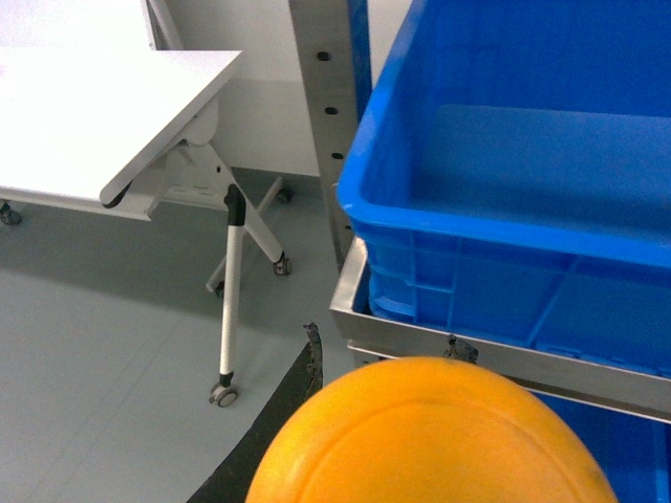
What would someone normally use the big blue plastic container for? It is normally used for storing or carrying items.
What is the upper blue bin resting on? A metal shelf
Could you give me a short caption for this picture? A robot's-eye view of a workspace with plastic storage on a metal rack and a white table on wheels.
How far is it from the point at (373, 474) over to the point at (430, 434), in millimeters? 11 mm
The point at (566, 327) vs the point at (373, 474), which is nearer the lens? the point at (373, 474)
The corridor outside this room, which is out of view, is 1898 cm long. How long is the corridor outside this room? The corridor outside is 1898 cm long.
